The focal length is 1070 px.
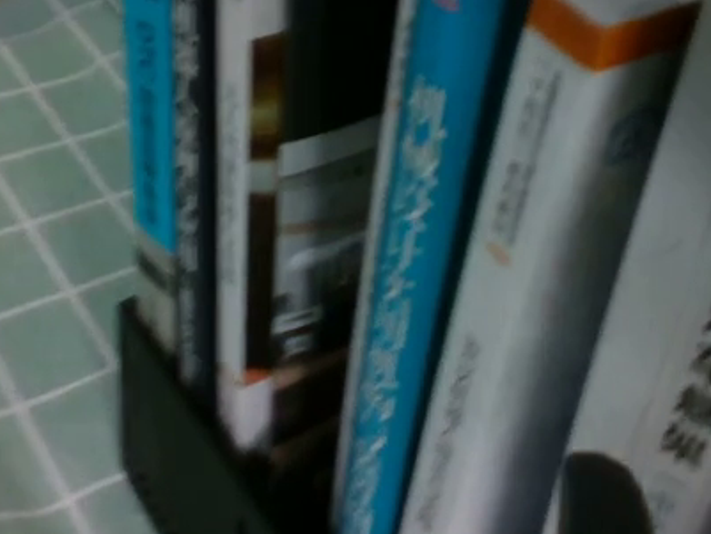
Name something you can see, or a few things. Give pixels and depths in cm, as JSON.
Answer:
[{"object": "holder", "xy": [210, 506], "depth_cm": 34.2}]

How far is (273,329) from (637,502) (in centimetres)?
20.7

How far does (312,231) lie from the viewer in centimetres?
28.6

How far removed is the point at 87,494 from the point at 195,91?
0.670ft

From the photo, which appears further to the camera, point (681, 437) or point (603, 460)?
point (681, 437)

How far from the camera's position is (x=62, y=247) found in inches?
20.43

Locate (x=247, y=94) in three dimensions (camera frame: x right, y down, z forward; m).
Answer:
(-0.026, -0.041, 0.256)

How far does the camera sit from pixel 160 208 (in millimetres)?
315

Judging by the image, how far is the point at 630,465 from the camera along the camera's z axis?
0.673 feet

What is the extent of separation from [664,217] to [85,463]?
307 mm

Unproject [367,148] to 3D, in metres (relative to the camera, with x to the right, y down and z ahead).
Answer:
(0.003, -0.031, 0.278)

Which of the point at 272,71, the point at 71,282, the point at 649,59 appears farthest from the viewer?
the point at 71,282

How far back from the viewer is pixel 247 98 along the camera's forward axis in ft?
0.841

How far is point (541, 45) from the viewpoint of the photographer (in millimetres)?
176

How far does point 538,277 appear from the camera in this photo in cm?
19.8

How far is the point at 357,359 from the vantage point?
26.0cm

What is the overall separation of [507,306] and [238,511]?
0.148 meters

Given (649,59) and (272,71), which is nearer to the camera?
(649,59)
